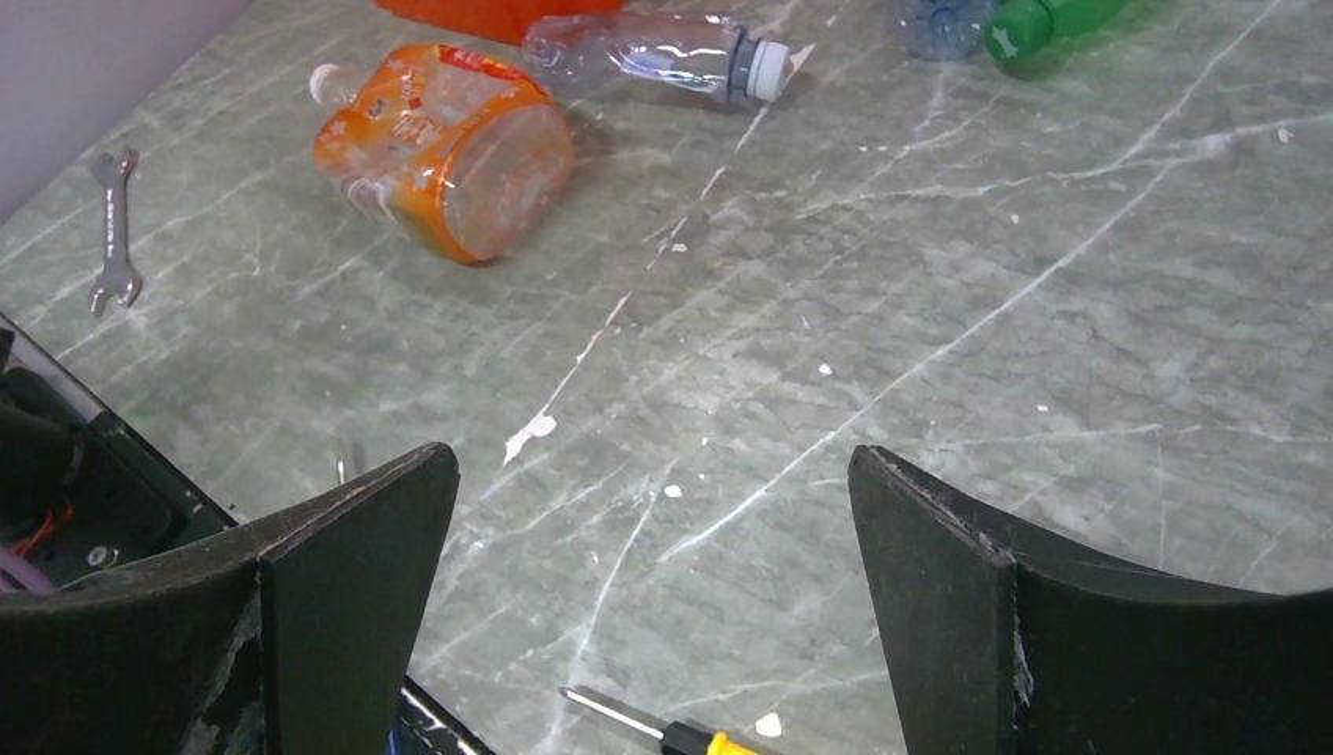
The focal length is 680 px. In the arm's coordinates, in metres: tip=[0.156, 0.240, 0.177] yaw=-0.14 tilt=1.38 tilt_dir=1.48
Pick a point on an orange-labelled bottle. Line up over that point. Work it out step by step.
Orange-labelled bottle: pixel (442, 142)
Spot straight below the gripper: (755, 602)
Offset right in the picture ≈ -0.148 m
Offset up in the picture ≈ 0.231 m
Picture right, in the arm's axes = (cos(yaw), sin(yaw)) = (cos(-0.14), sin(-0.14)) = (0.990, -0.140)
Picture up, in the arm's axes = (-sin(yaw), cos(yaw)) = (0.140, 0.990)
Move = offset right · picture right + offset up · picture up = -0.148 · (0.990, -0.140) + 0.231 · (0.140, 0.990) = (-0.114, 0.249) m
Goal = tip + move = (0.156, 0.240) + (-0.114, 0.249) = (0.042, 0.489) m
Length of the move = √((-0.114)² + 0.249²) = 0.274 m
Lined up to begin with (within 0.02 m)? 0.274 ≥ 0.02, so no
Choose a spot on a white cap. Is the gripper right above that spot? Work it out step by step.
White cap: pixel (766, 82)
Spot straight below the gripper: (755, 602)
Offset right in the picture ≈ 0.024 m
Offset up in the picture ≈ 0.285 m
Picture right, in the arm's axes = (cos(yaw), sin(yaw)) = (cos(-0.14), sin(-0.14)) = (0.990, -0.140)
Picture up, in the arm's axes = (-sin(yaw), cos(yaw)) = (0.140, 0.990)
Move = offset right · picture right + offset up · picture up = 0.024 · (0.990, -0.140) + 0.285 · (0.140, 0.990) = (0.064, 0.279) m
Goal = tip + move = (0.156, 0.240) + (0.064, 0.279) = (0.220, 0.519) m
Length of the move = √(0.064² + 0.279²) = 0.286 m
Lined up (within 0.02 m)? 0.286 ≥ 0.02, so no
